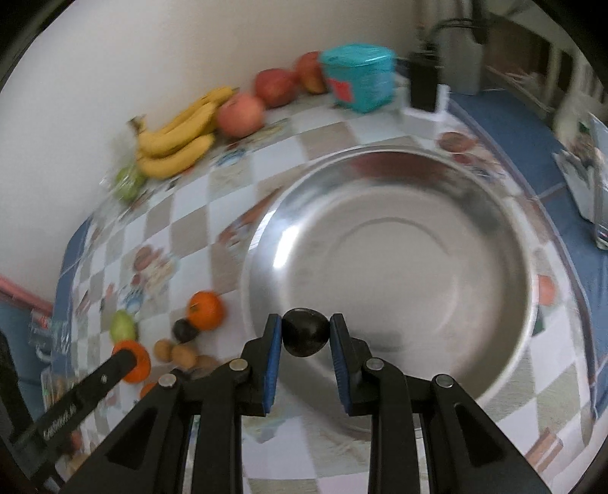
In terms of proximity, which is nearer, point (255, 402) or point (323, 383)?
point (255, 402)

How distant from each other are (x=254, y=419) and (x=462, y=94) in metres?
0.510

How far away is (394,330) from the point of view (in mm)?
161

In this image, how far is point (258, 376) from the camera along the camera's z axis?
74 mm

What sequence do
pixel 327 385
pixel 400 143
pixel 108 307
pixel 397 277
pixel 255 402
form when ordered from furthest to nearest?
pixel 108 307 → pixel 400 143 → pixel 397 277 → pixel 327 385 → pixel 255 402

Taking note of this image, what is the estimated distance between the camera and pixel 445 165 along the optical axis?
0.165 metres

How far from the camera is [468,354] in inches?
5.23

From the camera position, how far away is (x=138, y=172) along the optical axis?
347 mm

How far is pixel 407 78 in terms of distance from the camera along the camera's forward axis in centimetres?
17.1

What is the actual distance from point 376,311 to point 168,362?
0.209 meters

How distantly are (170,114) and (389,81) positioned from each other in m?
0.407

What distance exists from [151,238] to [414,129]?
382mm

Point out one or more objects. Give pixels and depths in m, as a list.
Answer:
- steel bowl (398, 266): 0.179 m
- dark plum (305, 337): 0.111 m
- dark block (424, 89): 0.174 m

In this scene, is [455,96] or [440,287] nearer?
[440,287]

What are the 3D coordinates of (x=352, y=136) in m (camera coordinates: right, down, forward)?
(0.060, -0.151, 0.250)

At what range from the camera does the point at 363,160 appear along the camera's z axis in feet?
0.643

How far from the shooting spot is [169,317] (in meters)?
0.230

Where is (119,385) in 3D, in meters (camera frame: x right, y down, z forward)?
(-0.256, 0.173, 0.216)
